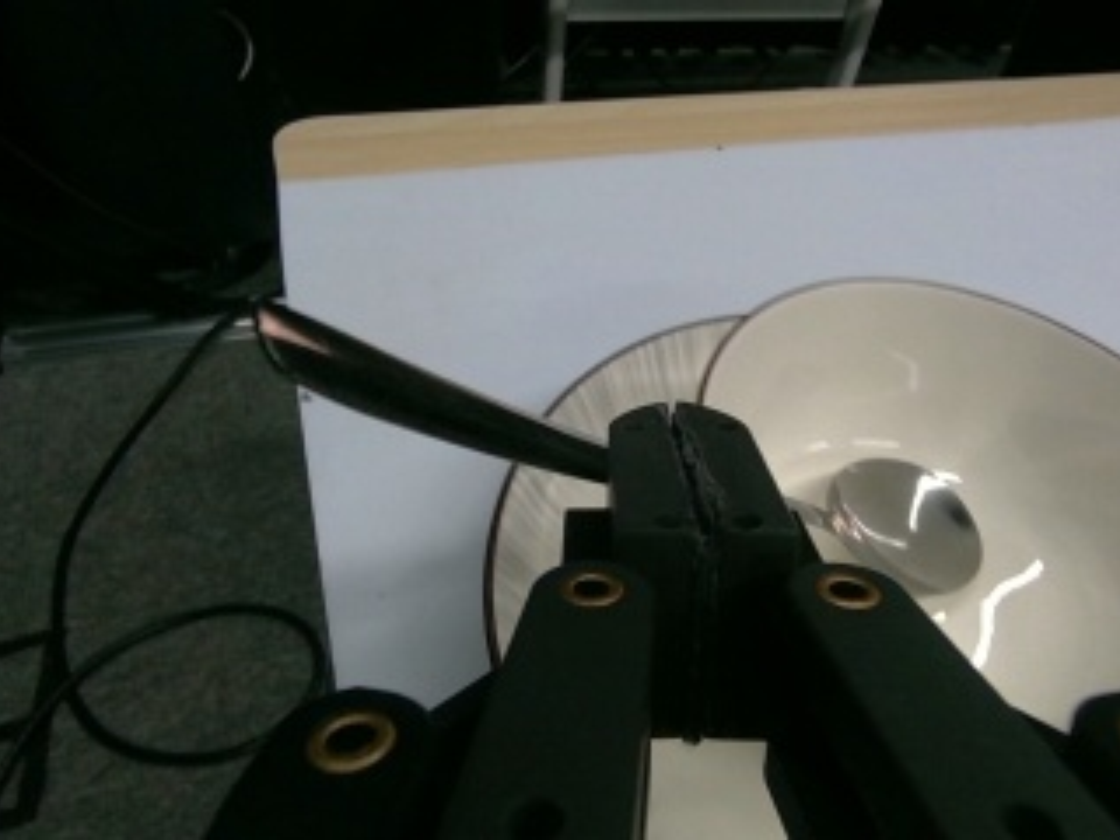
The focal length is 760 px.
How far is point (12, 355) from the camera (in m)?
1.111
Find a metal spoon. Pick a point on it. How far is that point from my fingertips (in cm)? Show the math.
Where the fingertips would meet: at (670, 470), depth ≈ 11.4 cm
Metal spoon: at (897, 516), depth ≈ 17.9 cm
Ahead = object depth - fingertip depth = 17.9 - 11.4 = 6.5 cm
Right of the fingertips ≈ 5.9 cm
Down from the fingertips ≈ 1.5 cm
Total distance = √(ahead² + right² + down²) = √(6.5² + 5.9² + 1.5²) = 8.9 cm
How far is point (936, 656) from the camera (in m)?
0.062
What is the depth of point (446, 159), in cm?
37.4
